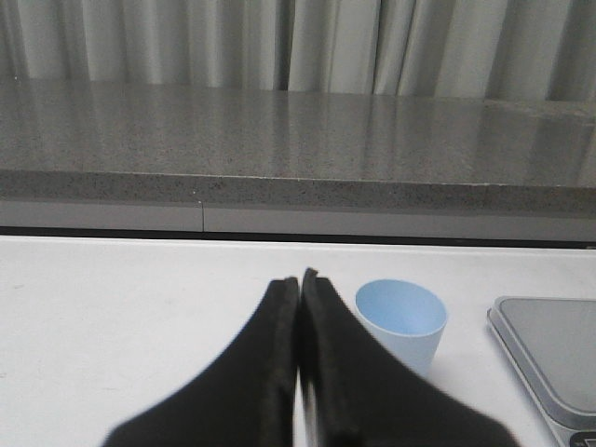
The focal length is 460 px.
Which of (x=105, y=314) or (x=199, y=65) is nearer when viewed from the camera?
(x=105, y=314)

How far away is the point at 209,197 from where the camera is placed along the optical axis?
59.8 centimetres

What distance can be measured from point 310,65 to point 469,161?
24.08 inches

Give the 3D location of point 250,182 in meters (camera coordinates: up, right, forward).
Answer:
(0.026, -0.063, 0.589)

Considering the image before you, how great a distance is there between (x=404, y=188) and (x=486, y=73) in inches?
29.56

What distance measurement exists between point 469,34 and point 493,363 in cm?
97.5

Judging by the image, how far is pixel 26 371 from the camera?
0.404m

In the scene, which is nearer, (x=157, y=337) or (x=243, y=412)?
(x=243, y=412)

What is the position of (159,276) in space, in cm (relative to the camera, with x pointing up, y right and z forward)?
(-8.7, -16.6, 54.6)

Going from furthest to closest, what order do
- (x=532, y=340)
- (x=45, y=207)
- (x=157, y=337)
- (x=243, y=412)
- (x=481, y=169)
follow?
(x=481, y=169) > (x=45, y=207) > (x=157, y=337) > (x=532, y=340) > (x=243, y=412)

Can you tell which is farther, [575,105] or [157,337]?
[575,105]

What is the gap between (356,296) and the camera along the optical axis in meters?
0.388

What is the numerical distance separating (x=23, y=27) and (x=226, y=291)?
91.7 cm

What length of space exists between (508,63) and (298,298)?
4.274ft

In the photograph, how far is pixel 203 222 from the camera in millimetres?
624

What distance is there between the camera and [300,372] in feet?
0.369

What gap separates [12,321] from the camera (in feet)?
1.517

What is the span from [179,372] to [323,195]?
0.933 feet

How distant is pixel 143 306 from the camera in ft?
1.619

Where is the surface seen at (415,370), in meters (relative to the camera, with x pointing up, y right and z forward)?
(-0.135, 0.094, 0.370)

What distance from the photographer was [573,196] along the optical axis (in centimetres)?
61.1

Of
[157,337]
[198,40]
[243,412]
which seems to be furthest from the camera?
[198,40]

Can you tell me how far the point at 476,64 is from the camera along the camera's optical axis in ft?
3.905
